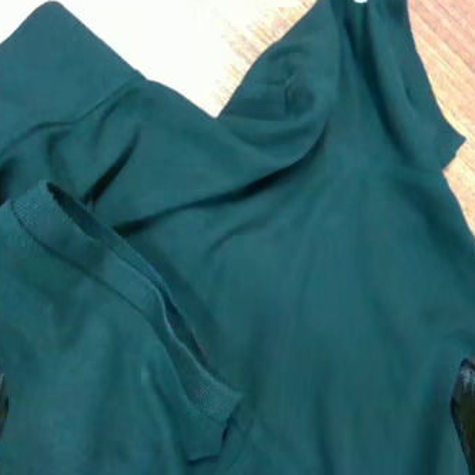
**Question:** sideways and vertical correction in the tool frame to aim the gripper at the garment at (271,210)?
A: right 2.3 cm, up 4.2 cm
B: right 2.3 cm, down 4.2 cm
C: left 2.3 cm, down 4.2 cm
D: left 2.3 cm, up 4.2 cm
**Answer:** B

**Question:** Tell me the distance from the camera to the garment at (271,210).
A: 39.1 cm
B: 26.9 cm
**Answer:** B

